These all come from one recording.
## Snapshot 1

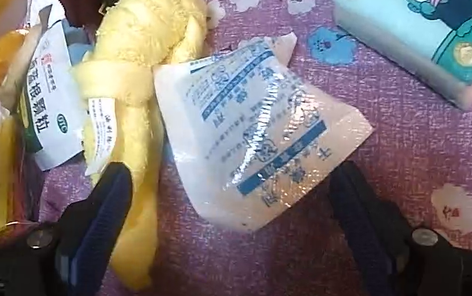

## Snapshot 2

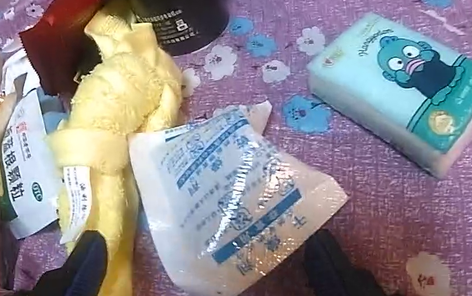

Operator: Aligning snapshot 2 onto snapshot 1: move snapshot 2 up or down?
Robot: Up.
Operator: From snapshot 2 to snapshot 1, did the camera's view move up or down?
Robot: Down.
